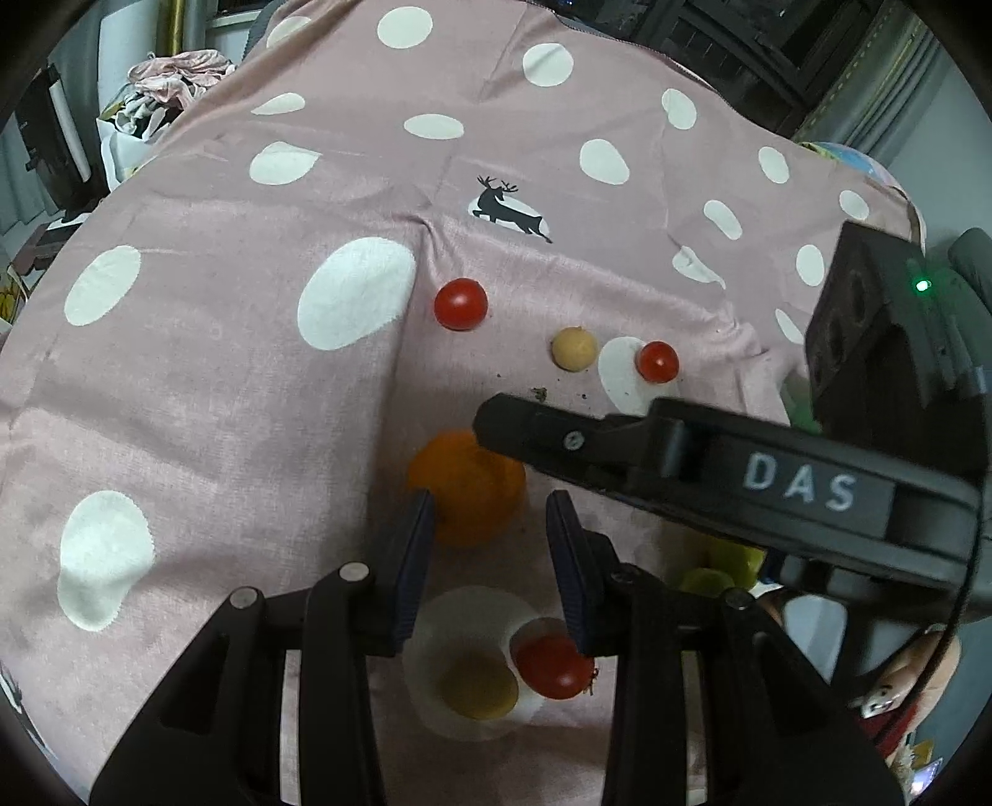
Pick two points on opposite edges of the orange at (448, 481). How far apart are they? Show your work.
Actual span: about 4.0 cm
Edges: (413, 459), (511, 522)
Span in the image = sqrt((511 - 413)^2 + (522 - 459)^2) = 117 px
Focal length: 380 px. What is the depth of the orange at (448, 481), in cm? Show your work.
Depth = focal length * actual span / span in the image = 380 * 4.0 / 117 = 13.0 cm
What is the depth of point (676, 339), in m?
0.259
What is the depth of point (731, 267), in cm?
37.9
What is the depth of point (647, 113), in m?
0.363
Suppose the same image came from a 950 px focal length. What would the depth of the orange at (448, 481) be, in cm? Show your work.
Depth = focal length * actual span / span in the image = 950 * 4.0 / 117 = 32.5 cm
